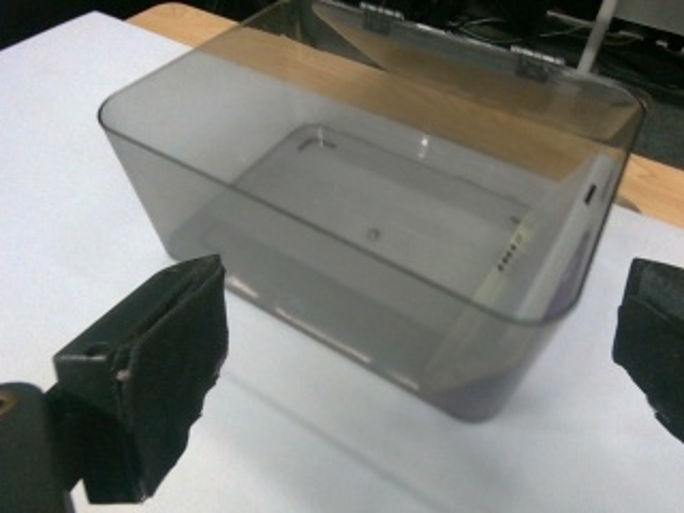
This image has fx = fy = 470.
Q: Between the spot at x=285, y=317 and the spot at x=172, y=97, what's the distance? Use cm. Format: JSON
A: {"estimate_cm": 13}
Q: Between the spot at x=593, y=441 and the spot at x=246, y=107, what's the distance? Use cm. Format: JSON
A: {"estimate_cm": 28}
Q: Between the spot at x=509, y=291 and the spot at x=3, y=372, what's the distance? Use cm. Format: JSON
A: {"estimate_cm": 28}
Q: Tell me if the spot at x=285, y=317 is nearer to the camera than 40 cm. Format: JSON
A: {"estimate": true}
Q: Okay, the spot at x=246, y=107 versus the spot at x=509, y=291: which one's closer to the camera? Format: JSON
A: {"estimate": "spot at x=509, y=291"}
